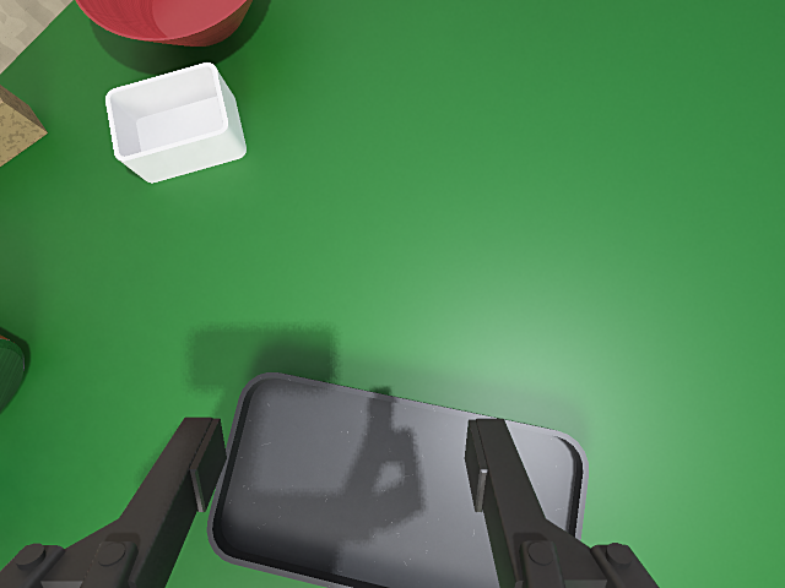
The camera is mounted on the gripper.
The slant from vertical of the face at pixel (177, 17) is 90 deg.
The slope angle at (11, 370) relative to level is 90 deg.
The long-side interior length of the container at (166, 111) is 6.9 centimetres.
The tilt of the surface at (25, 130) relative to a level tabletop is 90 deg.
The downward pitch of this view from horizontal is 78 deg.
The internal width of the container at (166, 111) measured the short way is 4.7 centimetres.
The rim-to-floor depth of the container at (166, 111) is 3.0 centimetres.
